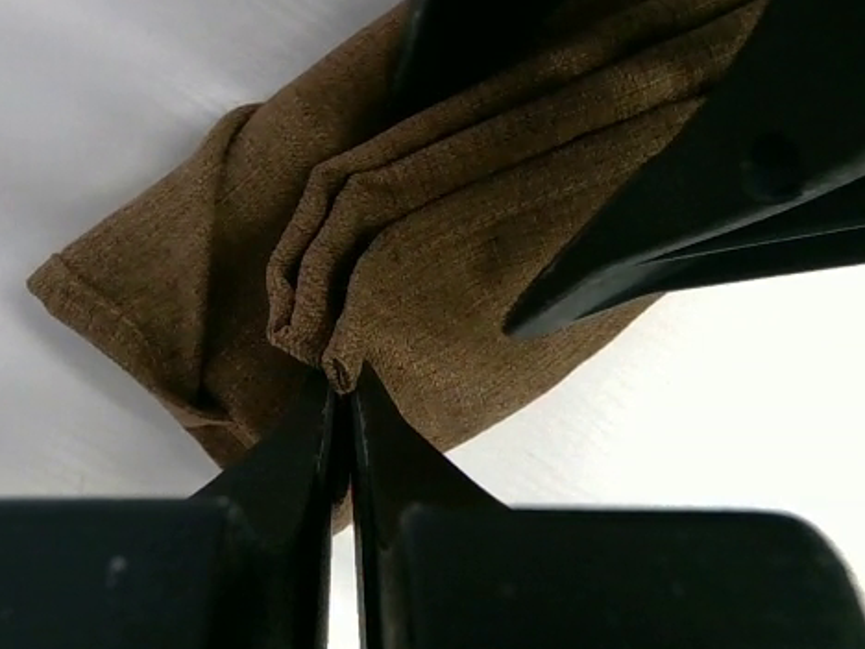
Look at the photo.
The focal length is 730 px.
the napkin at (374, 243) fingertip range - 3.2 cm
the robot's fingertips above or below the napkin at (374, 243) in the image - below
